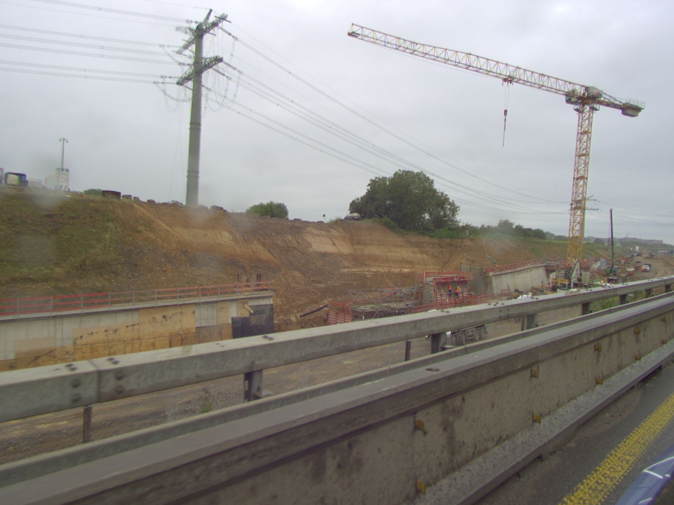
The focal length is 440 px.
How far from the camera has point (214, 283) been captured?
43751mm

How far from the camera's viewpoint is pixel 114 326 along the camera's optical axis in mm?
34276

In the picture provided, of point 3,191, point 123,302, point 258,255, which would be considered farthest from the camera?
point 258,255

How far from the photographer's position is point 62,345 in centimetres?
3152

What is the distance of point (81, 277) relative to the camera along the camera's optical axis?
120 feet

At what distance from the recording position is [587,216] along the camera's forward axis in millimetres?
80465

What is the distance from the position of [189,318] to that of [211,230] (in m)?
28.1

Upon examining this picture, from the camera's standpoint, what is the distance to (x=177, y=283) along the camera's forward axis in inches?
1625

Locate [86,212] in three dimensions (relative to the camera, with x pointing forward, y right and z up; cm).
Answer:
(4453, -2626, 404)

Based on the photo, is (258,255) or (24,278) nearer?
(24,278)

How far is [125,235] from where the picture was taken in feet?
145

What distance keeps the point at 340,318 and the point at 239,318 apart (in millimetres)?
14241

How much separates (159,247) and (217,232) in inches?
804

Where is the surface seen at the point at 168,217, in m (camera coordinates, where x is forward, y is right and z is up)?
(60.69, -23.66, 4.70)

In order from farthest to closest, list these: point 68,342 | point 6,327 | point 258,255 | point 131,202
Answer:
point 258,255 > point 131,202 > point 68,342 > point 6,327

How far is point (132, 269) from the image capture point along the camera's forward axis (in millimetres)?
40125

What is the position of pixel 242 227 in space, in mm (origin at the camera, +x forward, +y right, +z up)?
(70223, -15277, 3927)

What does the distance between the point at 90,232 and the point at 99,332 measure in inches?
505

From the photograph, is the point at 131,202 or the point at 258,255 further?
the point at 258,255

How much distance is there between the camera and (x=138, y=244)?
43966 millimetres

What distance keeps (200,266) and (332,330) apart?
17580mm

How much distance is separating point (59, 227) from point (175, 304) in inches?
565

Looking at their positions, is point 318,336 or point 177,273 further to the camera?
point 318,336
